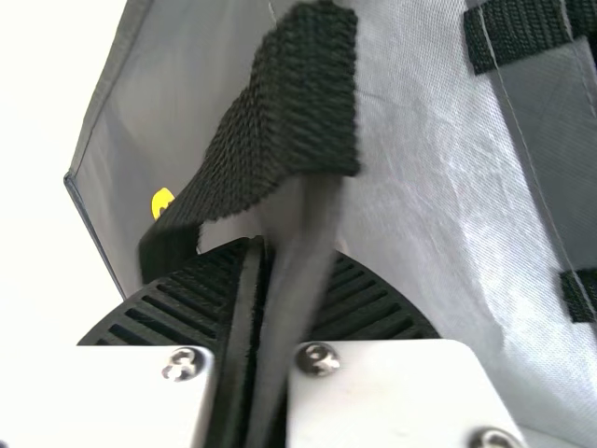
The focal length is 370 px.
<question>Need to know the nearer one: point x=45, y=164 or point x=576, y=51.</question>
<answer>point x=576, y=51</answer>
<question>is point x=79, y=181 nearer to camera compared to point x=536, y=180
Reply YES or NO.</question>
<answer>NO</answer>
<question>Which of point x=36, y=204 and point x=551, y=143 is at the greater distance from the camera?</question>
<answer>point x=36, y=204</answer>
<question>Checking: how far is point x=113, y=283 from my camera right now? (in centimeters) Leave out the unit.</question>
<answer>39.0</answer>
